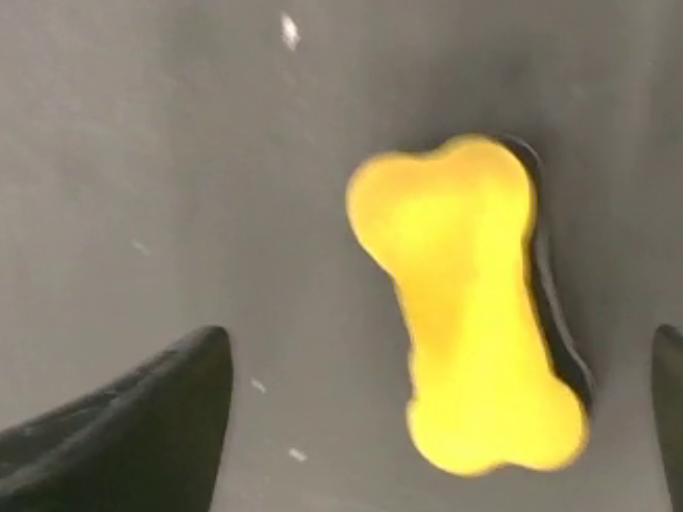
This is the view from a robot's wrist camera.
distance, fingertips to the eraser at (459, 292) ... 2.0 cm
